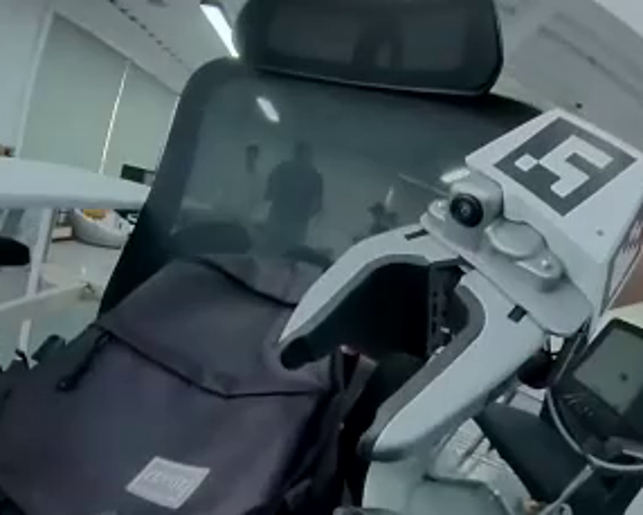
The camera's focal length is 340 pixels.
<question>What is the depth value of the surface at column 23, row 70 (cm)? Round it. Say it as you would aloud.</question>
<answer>Two hundred twenty-four centimetres</answer>
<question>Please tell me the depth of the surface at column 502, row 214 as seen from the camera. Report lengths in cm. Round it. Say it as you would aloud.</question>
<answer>Eighteen centimetres</answer>
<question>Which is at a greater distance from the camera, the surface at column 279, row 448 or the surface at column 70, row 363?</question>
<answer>The surface at column 70, row 363</answer>
